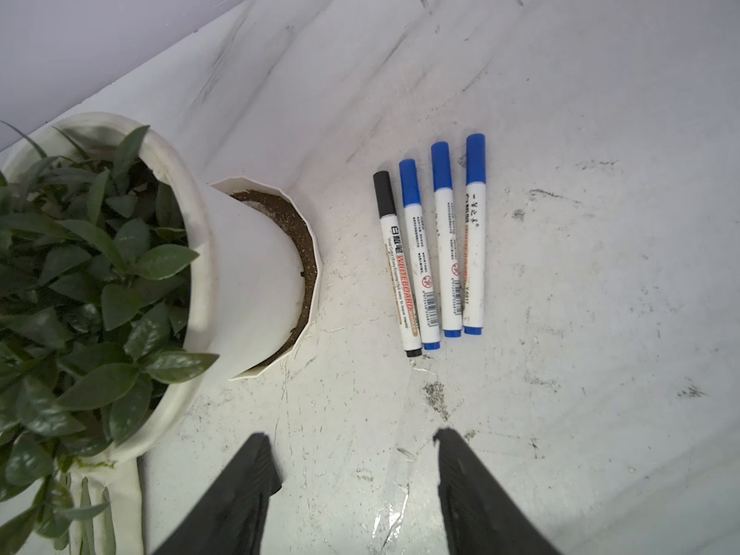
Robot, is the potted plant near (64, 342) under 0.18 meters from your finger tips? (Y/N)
Y.

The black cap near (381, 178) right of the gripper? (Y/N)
Y.

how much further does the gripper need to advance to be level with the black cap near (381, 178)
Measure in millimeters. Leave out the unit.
188

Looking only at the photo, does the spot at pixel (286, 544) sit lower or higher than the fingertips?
Lower.

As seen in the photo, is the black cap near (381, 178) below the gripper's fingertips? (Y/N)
N.

